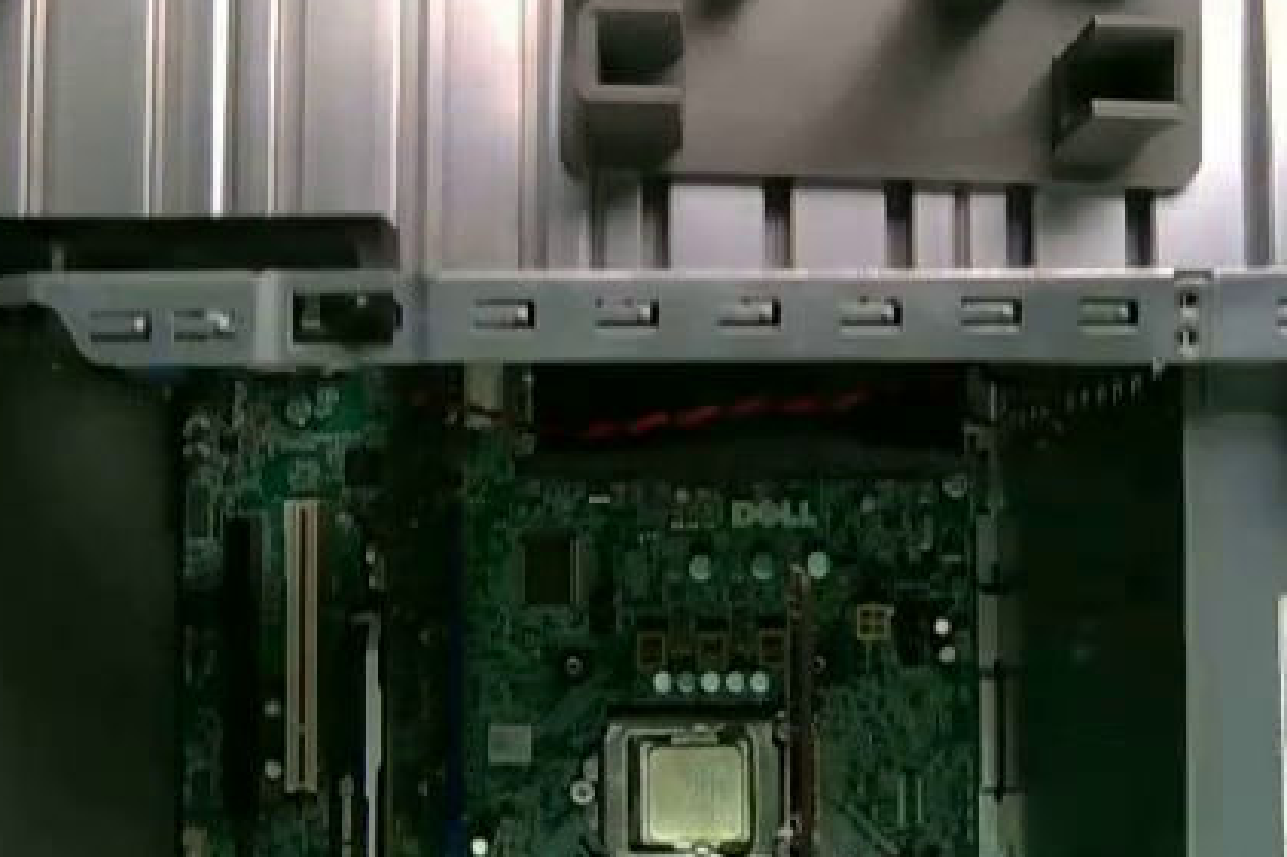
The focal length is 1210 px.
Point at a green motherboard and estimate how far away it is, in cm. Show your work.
Position in the image: (486, 675)
Edges: (184, 767), (977, 742)
Span in the image = √((977 − 184)² + (767 − 742)²) = 793 px
Physical span ≈ 24.3 cm
Depth = focal length × physical span ÷ span in the image = 1210 × 24.3 ÷ 793 = 37.1 cm
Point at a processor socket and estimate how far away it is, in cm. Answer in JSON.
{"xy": [690, 803], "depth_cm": 36.6}
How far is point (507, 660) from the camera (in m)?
0.37
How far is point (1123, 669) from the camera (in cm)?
26.9
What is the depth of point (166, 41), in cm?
38.7
